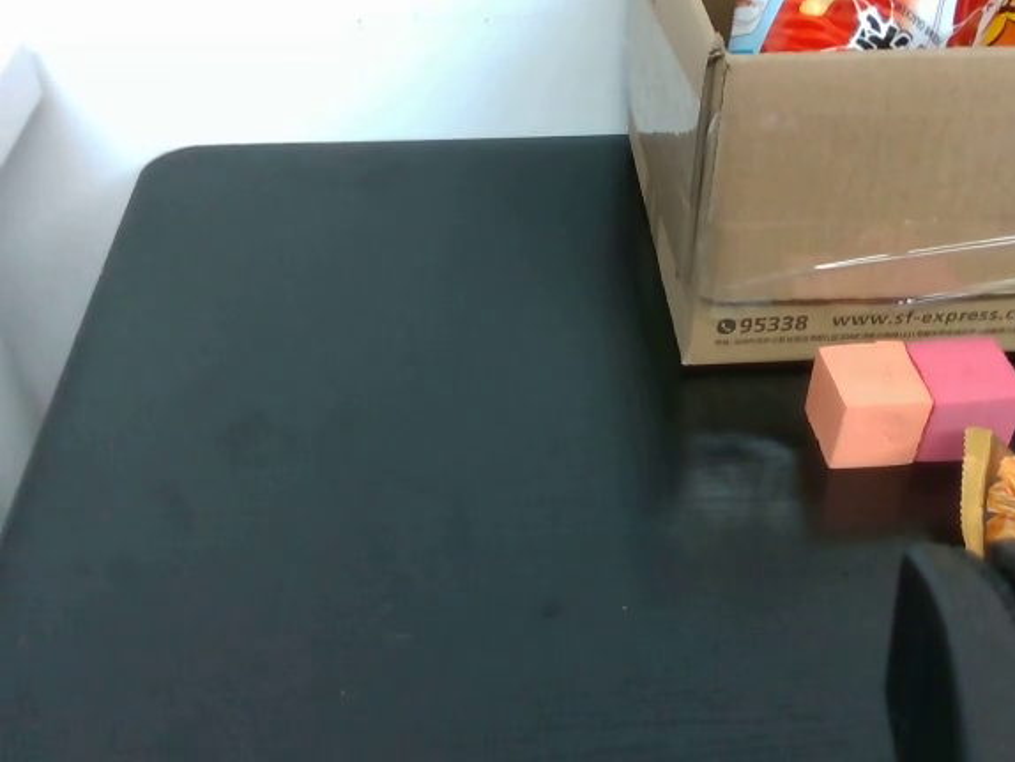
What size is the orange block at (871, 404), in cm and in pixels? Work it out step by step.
True span ≈ 5.1 cm
Edges: (806, 408), (930, 401)
Span in the image = √((930 - 806)² + (408 - 401)²) = 124 px
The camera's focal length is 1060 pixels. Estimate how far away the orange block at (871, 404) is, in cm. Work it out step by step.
Depth = focal length × true span / span in the image = 1060 × 5.1 / 124 = 43.6 cm
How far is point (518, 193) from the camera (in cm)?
59.1
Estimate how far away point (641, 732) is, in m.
0.343
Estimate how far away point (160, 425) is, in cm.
44.5
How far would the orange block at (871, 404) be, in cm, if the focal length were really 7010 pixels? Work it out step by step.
Depth = focal length × true span / span in the image = 7010 × 5.1 / 124 = 288.3 cm
